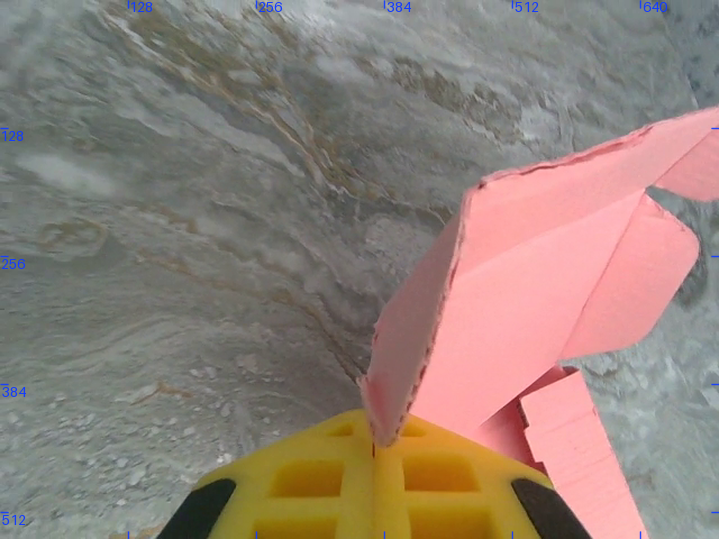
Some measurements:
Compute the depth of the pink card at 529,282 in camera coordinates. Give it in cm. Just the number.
14.8

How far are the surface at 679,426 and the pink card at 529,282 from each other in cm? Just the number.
31.1

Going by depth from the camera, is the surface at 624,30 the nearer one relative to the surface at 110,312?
No.

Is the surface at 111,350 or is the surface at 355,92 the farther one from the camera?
surface at 355,92

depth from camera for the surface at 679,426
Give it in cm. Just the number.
35.3

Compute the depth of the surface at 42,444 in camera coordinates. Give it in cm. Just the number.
15.0

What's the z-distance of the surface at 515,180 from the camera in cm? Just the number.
8.2

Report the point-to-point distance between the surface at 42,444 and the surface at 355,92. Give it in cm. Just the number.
22.4

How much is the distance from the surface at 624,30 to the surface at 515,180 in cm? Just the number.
53.6

